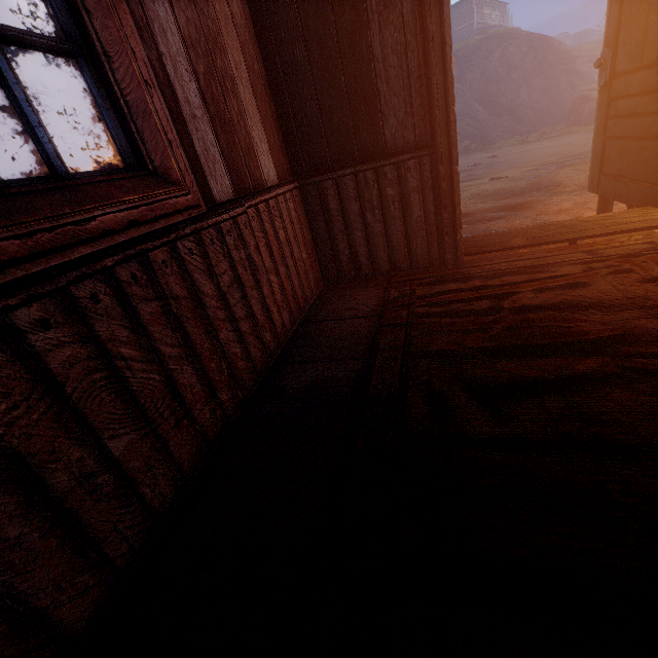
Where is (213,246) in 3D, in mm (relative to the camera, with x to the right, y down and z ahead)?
(-514, -368, 1463)

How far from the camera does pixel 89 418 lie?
0.90 metres

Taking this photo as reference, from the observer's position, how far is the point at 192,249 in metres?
1.34

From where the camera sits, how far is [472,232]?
6402mm

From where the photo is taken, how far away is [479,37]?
29.5m

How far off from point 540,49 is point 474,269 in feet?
124

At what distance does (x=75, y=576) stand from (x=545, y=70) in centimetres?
3878

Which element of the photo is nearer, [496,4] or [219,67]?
[219,67]

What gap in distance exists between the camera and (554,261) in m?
2.12

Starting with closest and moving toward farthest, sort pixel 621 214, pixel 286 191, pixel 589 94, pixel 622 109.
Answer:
pixel 286 191
pixel 621 214
pixel 622 109
pixel 589 94

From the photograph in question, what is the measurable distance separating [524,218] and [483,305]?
5.77 metres

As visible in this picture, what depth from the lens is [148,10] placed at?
1.28 m

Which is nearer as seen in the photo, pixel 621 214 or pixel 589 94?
pixel 621 214

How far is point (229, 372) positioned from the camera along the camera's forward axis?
1.50 meters

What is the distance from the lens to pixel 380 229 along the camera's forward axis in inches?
97.9

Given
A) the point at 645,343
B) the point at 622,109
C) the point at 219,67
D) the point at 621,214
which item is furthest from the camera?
the point at 622,109

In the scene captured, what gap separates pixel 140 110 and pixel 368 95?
1551 millimetres

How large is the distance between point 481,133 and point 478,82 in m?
6.10

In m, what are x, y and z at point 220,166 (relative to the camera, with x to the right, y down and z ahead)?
(-0.54, -0.81, 1.63)

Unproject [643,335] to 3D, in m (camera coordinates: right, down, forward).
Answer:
(1.25, 0.03, 1.31)

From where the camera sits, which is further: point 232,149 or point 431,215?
point 431,215

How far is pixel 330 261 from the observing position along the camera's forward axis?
2.71 m

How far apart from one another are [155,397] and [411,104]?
2.23m
